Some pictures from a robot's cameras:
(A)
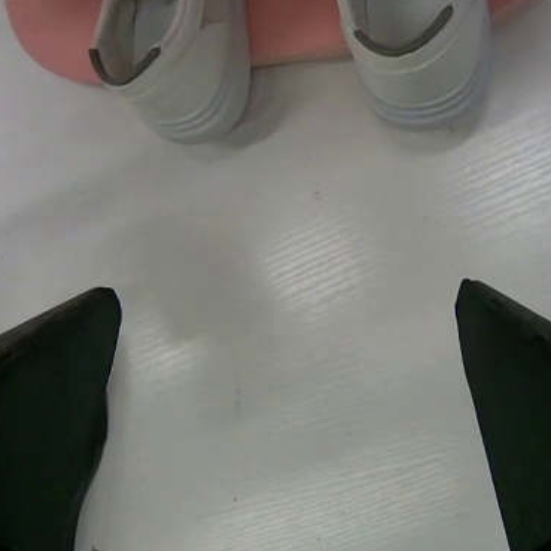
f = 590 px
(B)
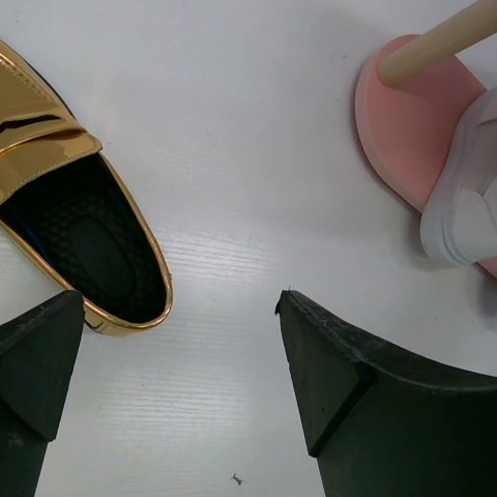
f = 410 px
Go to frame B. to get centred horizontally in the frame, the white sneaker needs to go left.
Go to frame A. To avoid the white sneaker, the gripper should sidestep right.
